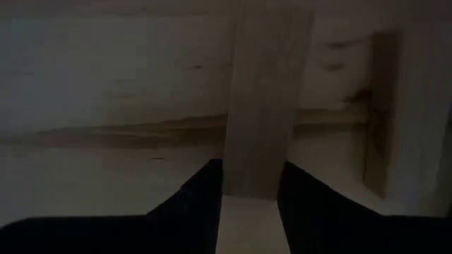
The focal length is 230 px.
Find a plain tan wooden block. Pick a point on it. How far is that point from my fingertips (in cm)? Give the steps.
Where the fingertips would meet: at (250, 167), depth ≈ 10.9 cm
Plain tan wooden block: at (263, 106), depth ≈ 9.7 cm
Forward = object depth - fingertip depth = 9.7 - 10.9 = -1.2 cm
Right of the fingertips ≈ 0.4 cm
Down from the fingertips ≈ -2.8 cm
Distance = sqrt(forward^2 + right^2 + down^2) = sqrt((-1.2)^2 + 0.4^2 + (-2.8)^2) = 3.1 cm
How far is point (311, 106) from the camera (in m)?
0.10
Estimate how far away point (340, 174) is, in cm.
11.1
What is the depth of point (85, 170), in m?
0.11
